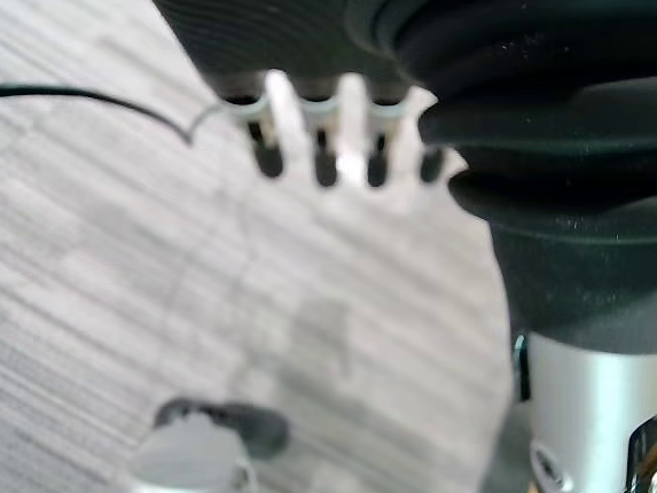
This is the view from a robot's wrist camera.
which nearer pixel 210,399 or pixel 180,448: pixel 180,448
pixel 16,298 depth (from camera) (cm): 49.3
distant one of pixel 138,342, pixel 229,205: pixel 229,205
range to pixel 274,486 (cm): 49.4
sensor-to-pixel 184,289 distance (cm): 55.1
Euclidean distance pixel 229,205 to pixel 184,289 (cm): 16.2
